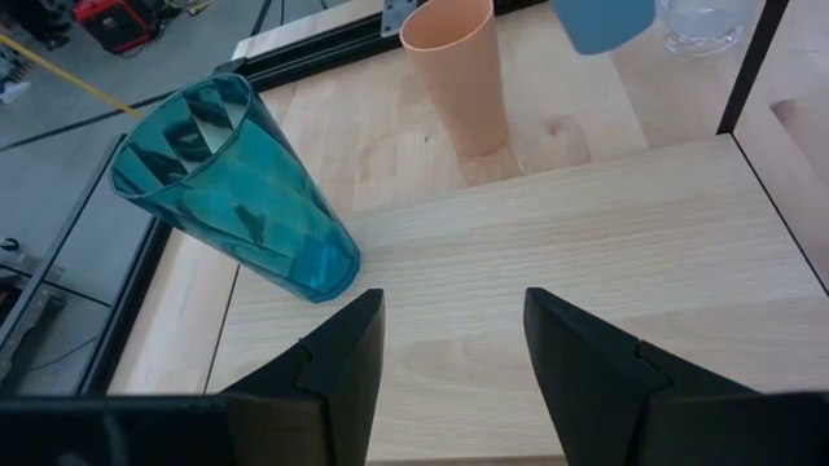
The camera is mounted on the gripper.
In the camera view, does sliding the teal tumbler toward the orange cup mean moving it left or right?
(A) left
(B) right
(B) right
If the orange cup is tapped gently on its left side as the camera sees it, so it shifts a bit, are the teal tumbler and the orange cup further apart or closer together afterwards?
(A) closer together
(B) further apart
(B) further apart
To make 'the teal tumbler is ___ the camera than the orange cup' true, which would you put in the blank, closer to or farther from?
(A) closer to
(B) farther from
(A) closer to
